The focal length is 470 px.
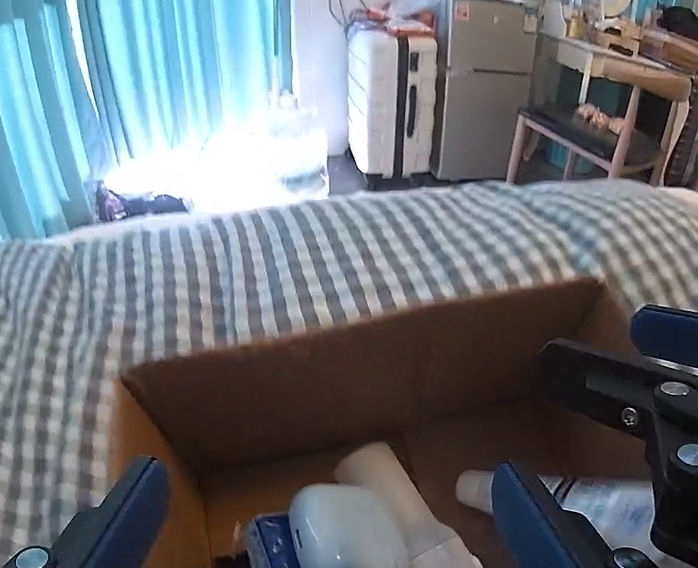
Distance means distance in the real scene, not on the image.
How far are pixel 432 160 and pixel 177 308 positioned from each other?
5.815ft

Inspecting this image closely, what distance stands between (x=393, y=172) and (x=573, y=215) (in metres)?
1.583

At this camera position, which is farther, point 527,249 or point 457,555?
point 527,249

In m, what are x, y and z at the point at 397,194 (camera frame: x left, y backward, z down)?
(-0.048, -0.457, -0.088)

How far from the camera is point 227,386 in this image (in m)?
0.185

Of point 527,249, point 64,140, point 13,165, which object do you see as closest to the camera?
point 527,249

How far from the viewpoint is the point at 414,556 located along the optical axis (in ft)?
0.579

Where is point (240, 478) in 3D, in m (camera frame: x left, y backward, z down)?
(0.058, -0.234, 0.104)

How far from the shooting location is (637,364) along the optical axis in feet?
0.333

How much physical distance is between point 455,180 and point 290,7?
104.0cm

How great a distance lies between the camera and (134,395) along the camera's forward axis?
0.170 m

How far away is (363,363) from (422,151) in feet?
5.823

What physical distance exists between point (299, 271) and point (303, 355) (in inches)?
7.06

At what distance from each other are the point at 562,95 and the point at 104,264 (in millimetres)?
2198

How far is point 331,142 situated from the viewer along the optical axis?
2181mm

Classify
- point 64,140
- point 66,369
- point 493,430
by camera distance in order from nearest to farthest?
1. point 493,430
2. point 66,369
3. point 64,140

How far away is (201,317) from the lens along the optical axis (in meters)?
0.330

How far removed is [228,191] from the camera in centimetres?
165.9

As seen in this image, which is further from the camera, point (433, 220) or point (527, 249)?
point (433, 220)

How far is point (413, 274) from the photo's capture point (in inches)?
13.75

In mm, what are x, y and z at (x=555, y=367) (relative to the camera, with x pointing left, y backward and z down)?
(-58, -122, 22)

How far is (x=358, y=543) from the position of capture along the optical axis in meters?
0.161

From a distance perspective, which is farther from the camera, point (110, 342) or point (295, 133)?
point (295, 133)
